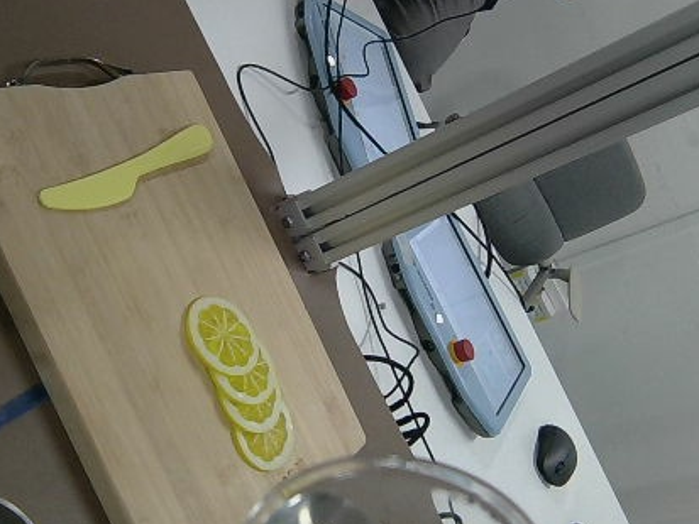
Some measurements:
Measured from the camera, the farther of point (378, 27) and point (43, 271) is point (378, 27).
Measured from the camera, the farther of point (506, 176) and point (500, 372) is point (500, 372).
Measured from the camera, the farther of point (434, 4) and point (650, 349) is point (650, 349).
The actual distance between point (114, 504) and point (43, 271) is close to 0.134 m.
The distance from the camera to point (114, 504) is 0.426 m.
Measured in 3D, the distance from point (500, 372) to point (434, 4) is 0.675 m.
